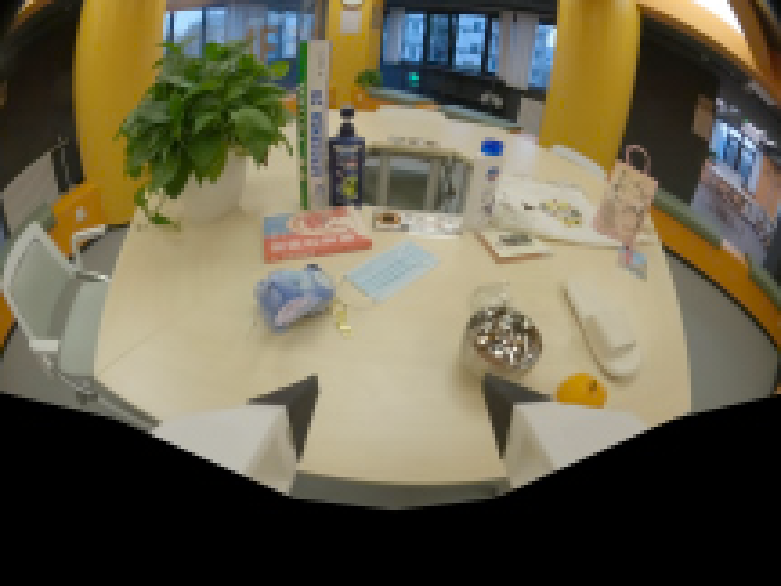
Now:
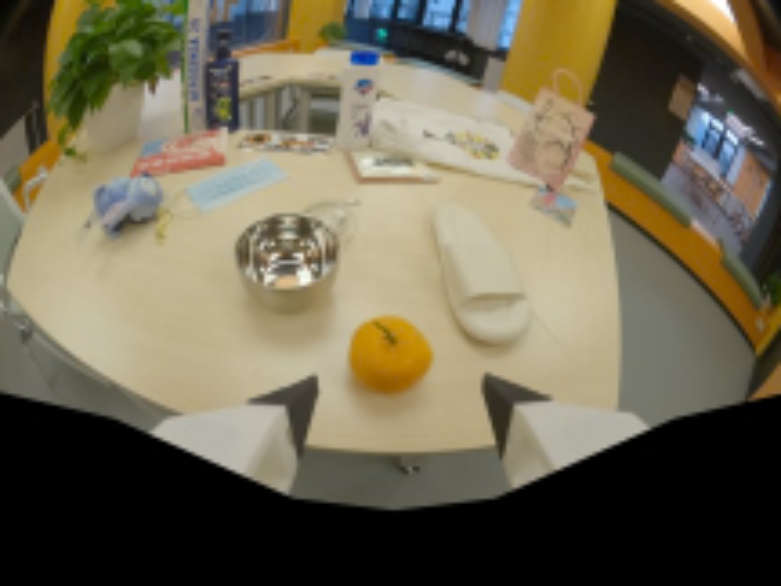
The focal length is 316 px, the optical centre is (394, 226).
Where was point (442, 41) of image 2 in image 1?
[476, 84]
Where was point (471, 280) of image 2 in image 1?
[612, 338]
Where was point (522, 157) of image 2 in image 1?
[604, 222]
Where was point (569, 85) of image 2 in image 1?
[605, 124]
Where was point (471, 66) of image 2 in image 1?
[505, 108]
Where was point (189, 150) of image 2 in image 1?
[327, 231]
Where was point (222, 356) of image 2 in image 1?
[462, 429]
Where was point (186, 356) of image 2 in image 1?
[429, 437]
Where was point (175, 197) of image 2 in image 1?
[339, 285]
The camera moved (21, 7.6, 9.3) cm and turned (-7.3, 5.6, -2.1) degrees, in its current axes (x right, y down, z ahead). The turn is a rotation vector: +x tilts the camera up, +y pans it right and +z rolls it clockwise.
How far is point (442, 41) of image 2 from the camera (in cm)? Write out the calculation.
Match in image 1: (476, 84)
Lens distortion: too large to triangulate
Estimated depth ≈ 460.9 cm
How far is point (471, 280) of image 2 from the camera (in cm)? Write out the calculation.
Match in image 1: (612, 338)
Lens distortion: too large to triangulate
Estimated depth ≈ 35.1 cm
